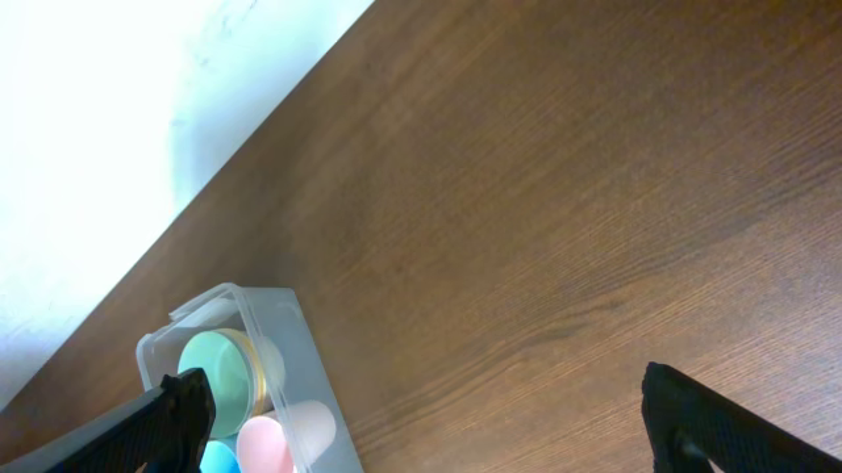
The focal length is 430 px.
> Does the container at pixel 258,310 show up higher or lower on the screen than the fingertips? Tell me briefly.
The container at pixel 258,310 is higher in the frame.
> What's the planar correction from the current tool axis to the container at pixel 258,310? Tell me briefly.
You'd move 170 mm left and 189 mm down.
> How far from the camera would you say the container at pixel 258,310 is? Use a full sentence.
The distance from the camera to the container at pixel 258,310 is 451 mm.
